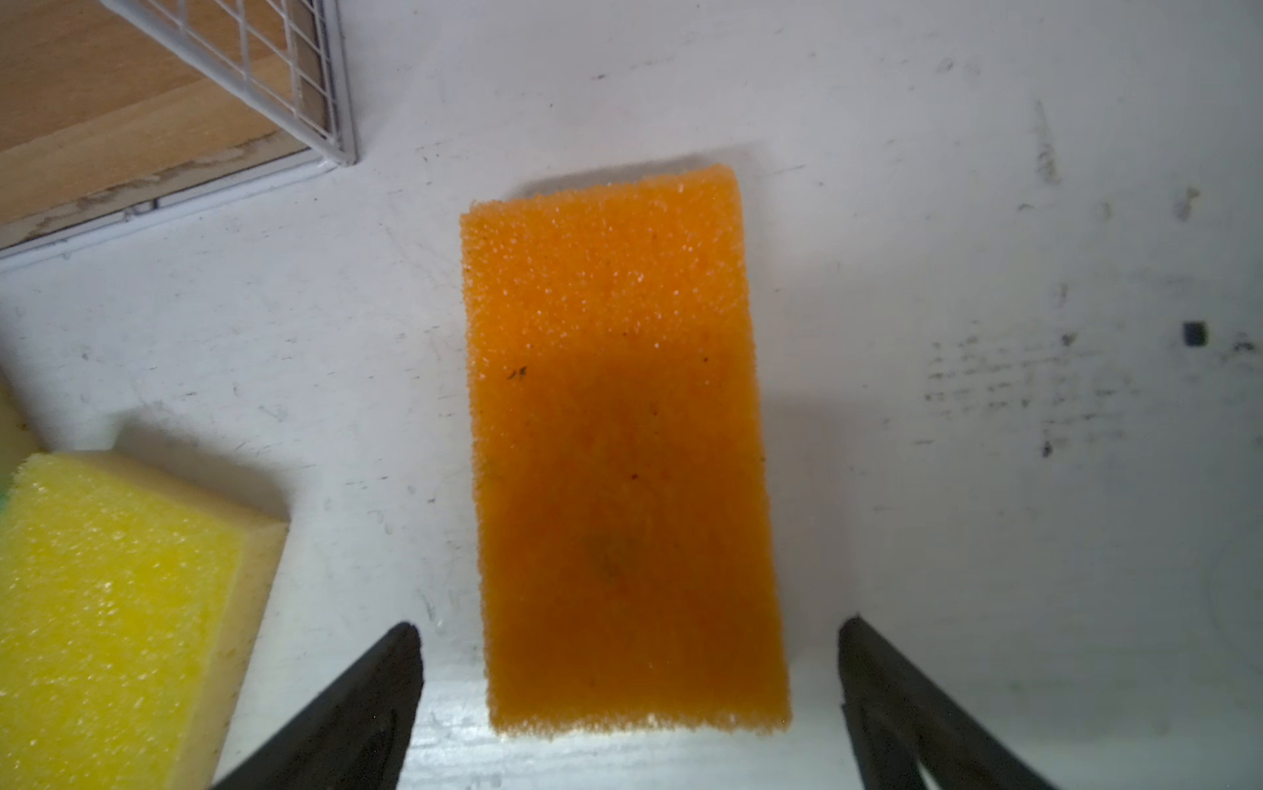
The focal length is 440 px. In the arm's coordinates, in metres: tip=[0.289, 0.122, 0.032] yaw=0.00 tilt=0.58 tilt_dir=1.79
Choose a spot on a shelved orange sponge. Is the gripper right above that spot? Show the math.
Shelved orange sponge: pixel (620, 489)
Spot straight below the gripper: (626, 637)
Gap right in the image ≈ -0.001 m
Gap up in the image ≈ 0.029 m
Image right, in the arm's axes = (cos(yaw), sin(yaw)) = (cos(0.00), sin(0.00)) = (1.000, 0.000)
Image up, in the arm's axes = (-sin(yaw), cos(yaw)) = (0.000, 1.000)
Move = gap right × image right + gap up × image up = -0.001 × (1.000, 0.000) + 0.029 × (0.000, 1.000) = (-0.001, 0.029) m
New position = tip + move = (0.289, 0.122) + (-0.001, 0.029) = (0.288, 0.151) m
Distance to move = √((-0.001)² + 0.029²) = 0.029 m
Lined up (within 0.02 m)? 0.029 ≥ 0.02, so no
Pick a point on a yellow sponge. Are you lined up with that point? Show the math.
Yellow sponge: pixel (138, 566)
Spot straight below the gripper: (626, 637)
Gap right in the image ≈ -0.127 m
Gap up in the image ≈ 0.010 m
Image right, in the arm's axes = (cos(yaw), sin(yaw)) = (cos(0.00), sin(0.00)) = (1.000, 0.000)
Image up, in the arm's axes = (-sin(yaw), cos(yaw)) = (0.000, 1.000)
Move = gap right × image right + gap up × image up = -0.127 × (1.000, 0.000) + 0.010 × (0.000, 1.000) = (-0.127, 0.010) m
New position = tip + move = (0.289, 0.122) + (-0.127, 0.010) = (0.162, 0.132) m
Distance to move = √((-0.127)² + 0.010²) = 0.127 m
Lined up (within 0.02 m)? 0.127 ≥ 0.02, so no
